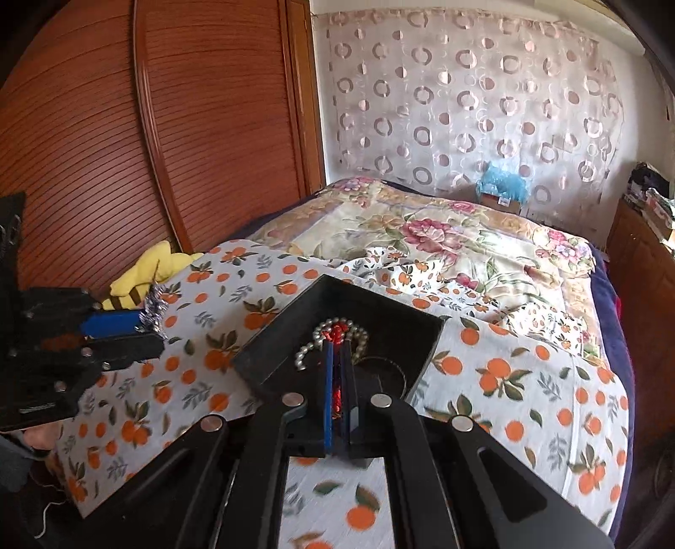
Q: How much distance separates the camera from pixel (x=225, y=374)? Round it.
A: That's 0.24m.
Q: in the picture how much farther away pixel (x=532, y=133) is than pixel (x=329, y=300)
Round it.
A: Pixel (x=532, y=133) is 0.87m farther back.
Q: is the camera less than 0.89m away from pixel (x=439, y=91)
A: no
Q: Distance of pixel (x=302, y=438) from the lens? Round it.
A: Depth: 0.07m.
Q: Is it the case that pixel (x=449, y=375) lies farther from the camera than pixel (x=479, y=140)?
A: no
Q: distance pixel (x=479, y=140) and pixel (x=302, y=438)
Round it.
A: About 1.98m apart.
